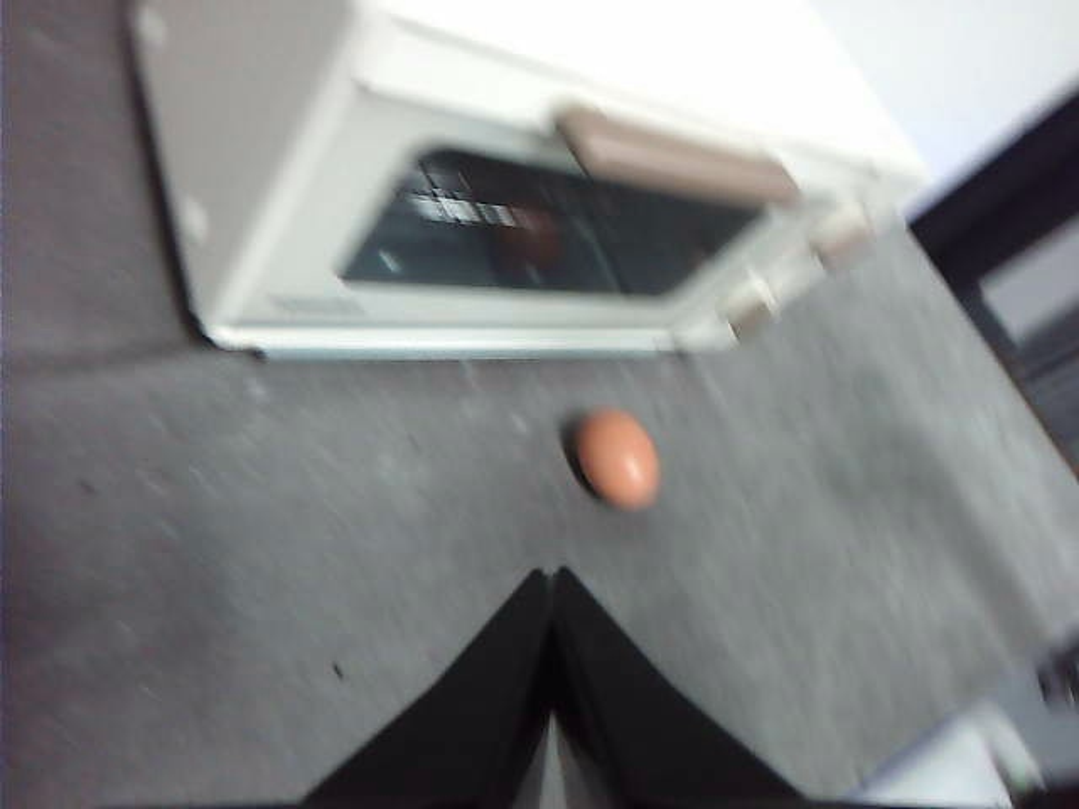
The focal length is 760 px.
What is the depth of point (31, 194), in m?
0.351
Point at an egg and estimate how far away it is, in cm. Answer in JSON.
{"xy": [616, 450], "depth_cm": 43.6}
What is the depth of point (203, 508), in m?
0.321
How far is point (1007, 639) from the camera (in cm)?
62.2
